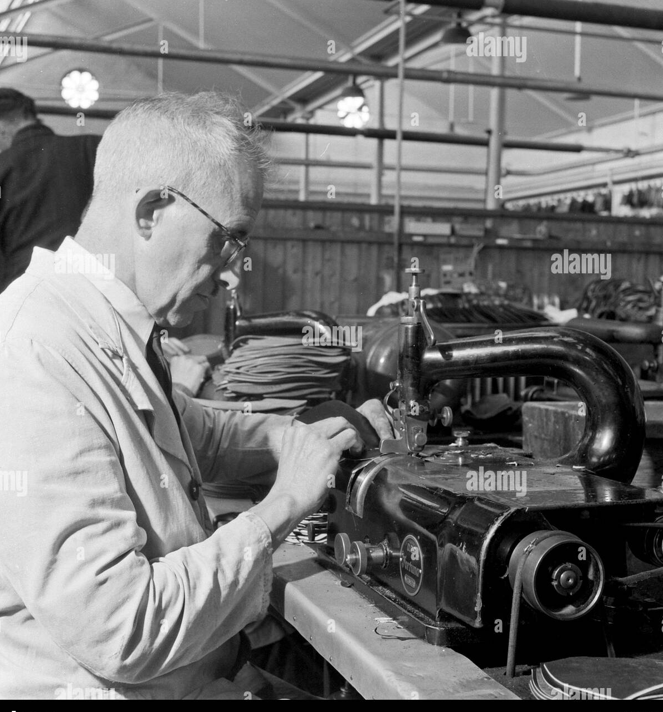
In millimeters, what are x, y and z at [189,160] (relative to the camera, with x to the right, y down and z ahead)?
(-199, -275, 1207)

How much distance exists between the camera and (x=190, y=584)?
1061mm

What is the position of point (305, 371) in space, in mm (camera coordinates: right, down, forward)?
(-66, 38, 2174)

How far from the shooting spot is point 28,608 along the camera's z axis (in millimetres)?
1051

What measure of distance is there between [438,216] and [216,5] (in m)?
5.25

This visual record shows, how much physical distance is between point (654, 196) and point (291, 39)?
17.1ft

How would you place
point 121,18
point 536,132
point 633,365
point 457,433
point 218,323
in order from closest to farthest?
point 457,433, point 633,365, point 218,323, point 121,18, point 536,132

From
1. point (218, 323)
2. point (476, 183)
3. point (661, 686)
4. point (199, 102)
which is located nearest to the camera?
point (661, 686)

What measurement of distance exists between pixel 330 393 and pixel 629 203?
10588 mm

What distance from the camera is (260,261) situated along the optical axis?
19.9ft

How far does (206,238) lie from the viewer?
125 centimetres

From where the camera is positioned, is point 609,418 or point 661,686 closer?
point 661,686

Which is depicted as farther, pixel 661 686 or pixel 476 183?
pixel 476 183

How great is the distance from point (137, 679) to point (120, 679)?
0.08 feet

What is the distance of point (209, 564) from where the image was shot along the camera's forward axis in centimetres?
109

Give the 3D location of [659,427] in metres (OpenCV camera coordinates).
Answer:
(0.62, 0.14, 1.63)

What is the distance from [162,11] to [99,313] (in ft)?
34.9

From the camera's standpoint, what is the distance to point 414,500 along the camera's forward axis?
1.16 metres

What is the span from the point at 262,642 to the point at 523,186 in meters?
15.1

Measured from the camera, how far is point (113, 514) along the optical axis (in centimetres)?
102

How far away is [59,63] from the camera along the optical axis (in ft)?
42.0

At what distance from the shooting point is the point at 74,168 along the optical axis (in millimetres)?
3000

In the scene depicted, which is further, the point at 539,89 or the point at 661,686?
the point at 539,89
